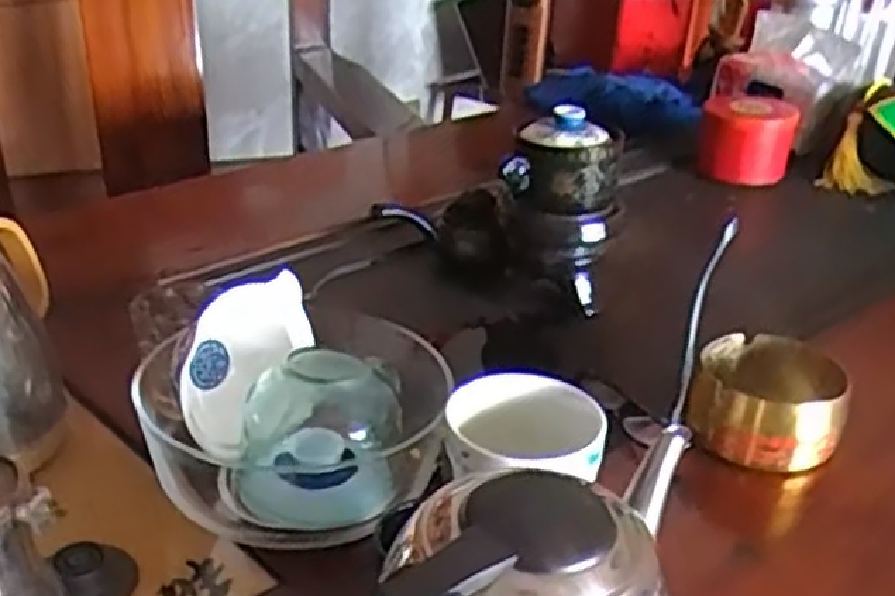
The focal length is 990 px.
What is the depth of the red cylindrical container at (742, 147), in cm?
111.9
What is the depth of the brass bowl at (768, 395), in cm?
65.3
